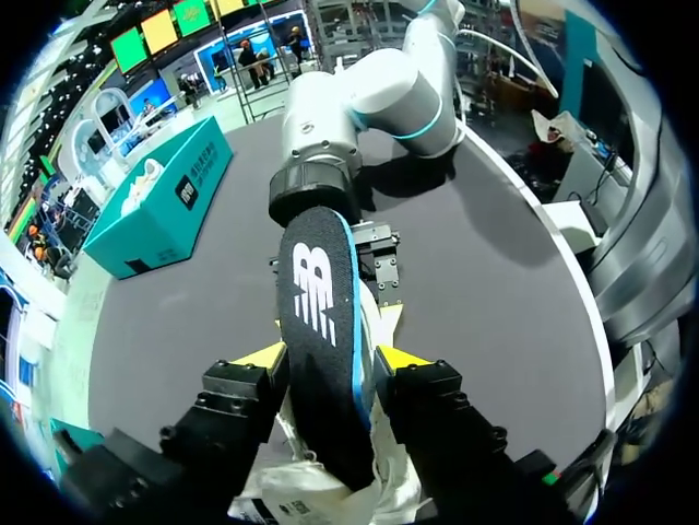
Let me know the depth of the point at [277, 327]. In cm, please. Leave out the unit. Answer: 25.9
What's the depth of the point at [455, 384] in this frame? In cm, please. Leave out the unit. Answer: 7.5
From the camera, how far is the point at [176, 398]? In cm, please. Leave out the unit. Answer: 21.7
